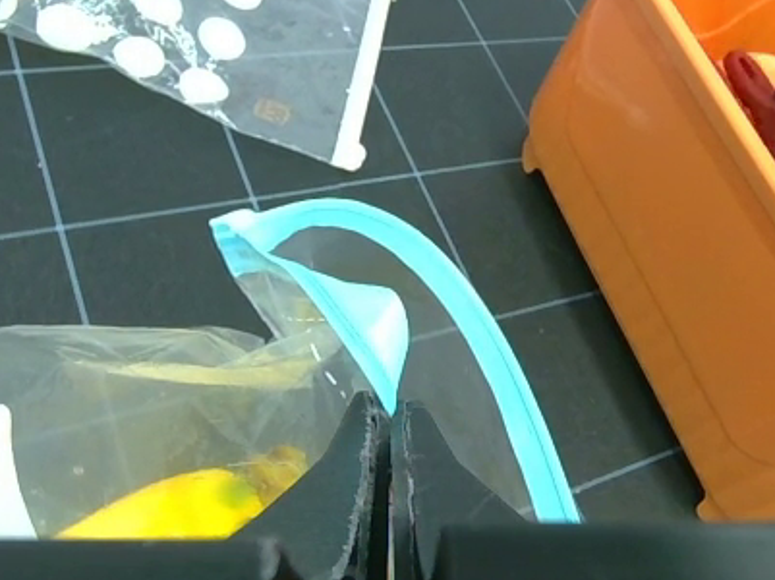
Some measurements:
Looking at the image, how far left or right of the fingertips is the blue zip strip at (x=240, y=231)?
4.1 cm left.
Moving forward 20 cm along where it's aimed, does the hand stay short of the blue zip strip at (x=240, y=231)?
no
